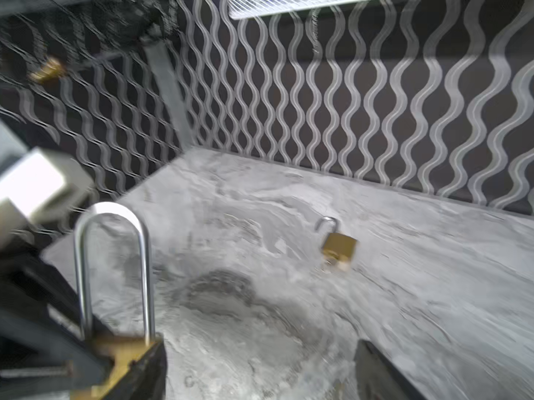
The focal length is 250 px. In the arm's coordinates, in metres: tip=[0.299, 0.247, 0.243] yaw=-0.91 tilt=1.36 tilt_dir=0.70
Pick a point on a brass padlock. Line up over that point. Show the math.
Brass padlock: at (338, 244)
Going straight down, the gripper lands: below the picture
Error right in the picture ≈ 0.100 m
Error up in the picture ≈ 0.244 m
Picture right, in the arm's axes = (cos(yaw), sin(yaw)) = (cos(-0.91), sin(-0.91)) = (0.614, -0.790)
Picture up, in the arm's axes = (-sin(yaw), cos(yaw)) = (0.790, 0.614)
Move = error right × picture right + error up × picture up = 0.100 × (0.614, -0.790) + 0.244 × (0.790, 0.614) = (0.254, 0.071) m
Goal = tip + move = (0.299, 0.247) + (0.254, 0.071) = (0.553, 0.318) m
Distance to move = √(0.254² + 0.071²) = 0.264 m
Already lined up (within 0.02 m)? 0.264 ≥ 0.02, so no
